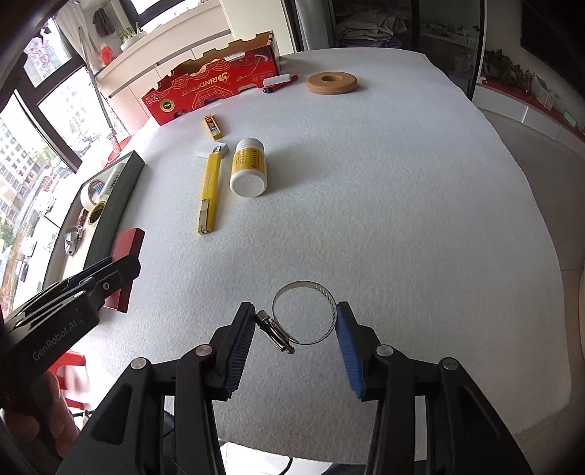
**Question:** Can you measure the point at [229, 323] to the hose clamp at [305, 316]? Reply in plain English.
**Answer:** In the real scene, the point at [229, 323] and the hose clamp at [305, 316] are separated by 2.4in, point to point.

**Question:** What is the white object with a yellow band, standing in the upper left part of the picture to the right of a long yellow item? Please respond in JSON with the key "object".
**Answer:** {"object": "bottle"}

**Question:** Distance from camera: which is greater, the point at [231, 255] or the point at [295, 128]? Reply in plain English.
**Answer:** Of the point at [231, 255] and the point at [295, 128], the one sitting further away is the point at [295, 128].

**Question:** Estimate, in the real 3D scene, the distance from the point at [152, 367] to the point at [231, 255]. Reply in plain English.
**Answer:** The actual distance between the point at [152, 367] and the point at [231, 255] is close to 5.3in.

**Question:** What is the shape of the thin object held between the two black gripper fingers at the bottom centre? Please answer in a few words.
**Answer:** A round, open ring

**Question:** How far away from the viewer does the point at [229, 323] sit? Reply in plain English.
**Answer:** The point at [229, 323] appears at a camera distance of 6.5in.

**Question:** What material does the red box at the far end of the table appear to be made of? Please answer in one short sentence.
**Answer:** The red box appears to be made of cardboard.

